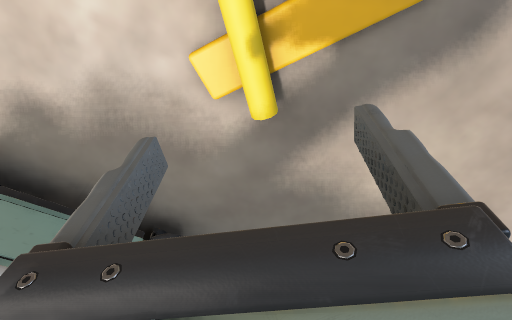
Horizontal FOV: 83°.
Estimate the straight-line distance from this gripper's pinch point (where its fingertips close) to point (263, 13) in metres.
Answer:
0.201

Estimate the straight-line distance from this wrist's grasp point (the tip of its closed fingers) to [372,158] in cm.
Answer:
5.9

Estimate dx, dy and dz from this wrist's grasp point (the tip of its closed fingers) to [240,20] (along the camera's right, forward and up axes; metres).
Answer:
(-0.014, 0.117, 0.118)

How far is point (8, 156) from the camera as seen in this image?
1.348ft

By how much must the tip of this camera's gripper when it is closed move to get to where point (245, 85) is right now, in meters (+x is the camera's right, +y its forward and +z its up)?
(-0.010, 0.155, 0.068)

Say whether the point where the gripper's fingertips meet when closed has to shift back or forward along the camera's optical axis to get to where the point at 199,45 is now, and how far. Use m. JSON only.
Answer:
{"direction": "forward", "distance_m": 0.171}

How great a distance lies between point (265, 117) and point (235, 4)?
0.378 ft

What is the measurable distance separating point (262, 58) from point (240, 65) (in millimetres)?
23

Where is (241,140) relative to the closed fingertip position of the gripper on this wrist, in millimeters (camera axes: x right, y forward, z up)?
(-19, 238, 15)

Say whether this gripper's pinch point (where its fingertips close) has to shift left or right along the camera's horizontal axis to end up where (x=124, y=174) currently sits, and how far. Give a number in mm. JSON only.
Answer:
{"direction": "left", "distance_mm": 56}

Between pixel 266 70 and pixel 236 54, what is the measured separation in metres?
0.035

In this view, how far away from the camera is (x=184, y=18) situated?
0.308 meters

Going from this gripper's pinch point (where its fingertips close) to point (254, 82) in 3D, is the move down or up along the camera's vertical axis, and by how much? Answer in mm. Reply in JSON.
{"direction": "up", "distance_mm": 69}

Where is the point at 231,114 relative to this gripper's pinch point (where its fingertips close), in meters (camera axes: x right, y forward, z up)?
(-0.030, 0.217, 0.046)

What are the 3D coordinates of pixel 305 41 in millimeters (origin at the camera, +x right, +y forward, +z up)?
(52, 308, 126)

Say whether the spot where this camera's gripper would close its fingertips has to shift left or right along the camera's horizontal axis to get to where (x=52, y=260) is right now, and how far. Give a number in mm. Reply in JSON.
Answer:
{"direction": "left", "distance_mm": 49}

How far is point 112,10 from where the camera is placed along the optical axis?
305 mm

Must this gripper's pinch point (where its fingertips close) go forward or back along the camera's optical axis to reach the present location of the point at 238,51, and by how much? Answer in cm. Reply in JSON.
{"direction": "forward", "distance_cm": 13.4}

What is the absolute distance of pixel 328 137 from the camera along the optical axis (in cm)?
38.6

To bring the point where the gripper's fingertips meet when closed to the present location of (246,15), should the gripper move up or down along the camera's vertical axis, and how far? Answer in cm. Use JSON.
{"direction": "up", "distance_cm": 12.2}
